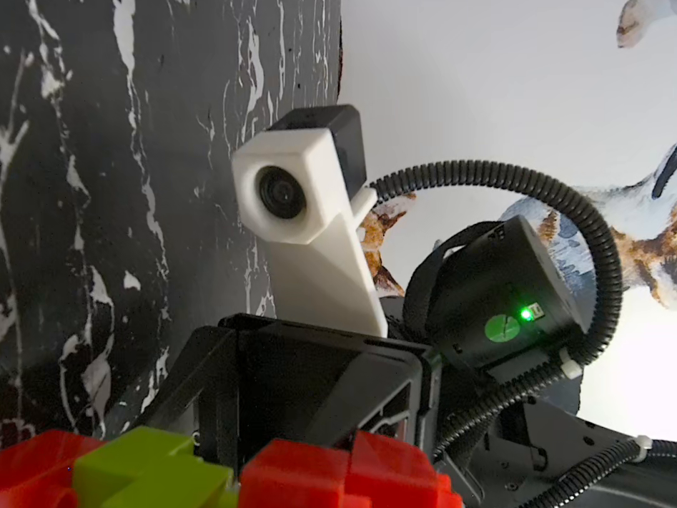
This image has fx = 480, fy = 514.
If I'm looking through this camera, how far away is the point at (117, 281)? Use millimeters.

Estimated at 153 mm.

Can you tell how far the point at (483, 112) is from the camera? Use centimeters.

Roughly 57.0 cm.

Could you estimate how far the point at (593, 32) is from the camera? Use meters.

0.535 m or so.

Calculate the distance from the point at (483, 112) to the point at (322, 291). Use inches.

I get 17.6 in.

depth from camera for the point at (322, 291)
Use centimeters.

18.3 cm or so.

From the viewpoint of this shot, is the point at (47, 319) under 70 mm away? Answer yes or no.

No.

